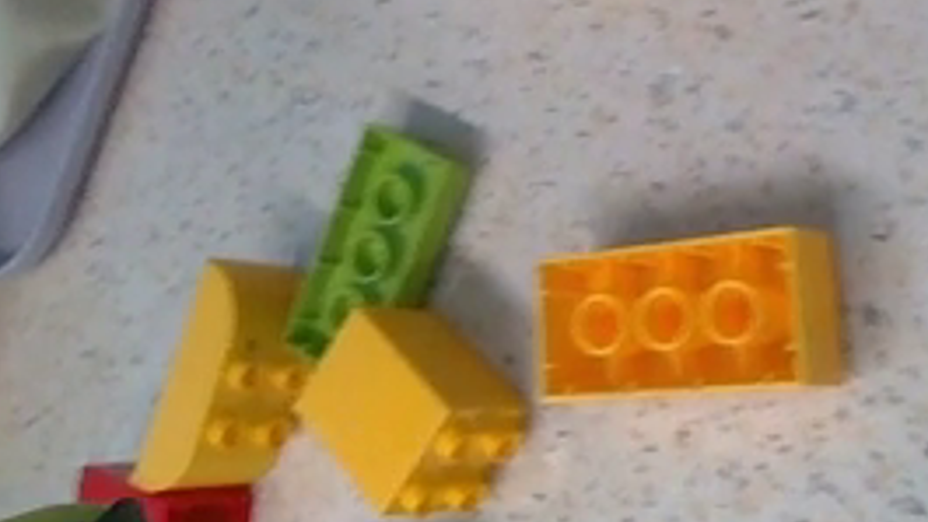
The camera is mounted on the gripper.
Someone faces the lens and wants the yellow lego at (x=418, y=418). Starting from the yellow brick at (x=225, y=425), which way should they reach, their right or left? Return JSON.
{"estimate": "left"}

Which side edge of the image does the yellow lego at (x=418, y=418) manage to be nearer to than the yellow brick at (x=225, y=425), right or left? Return JSON.
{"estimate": "right"}

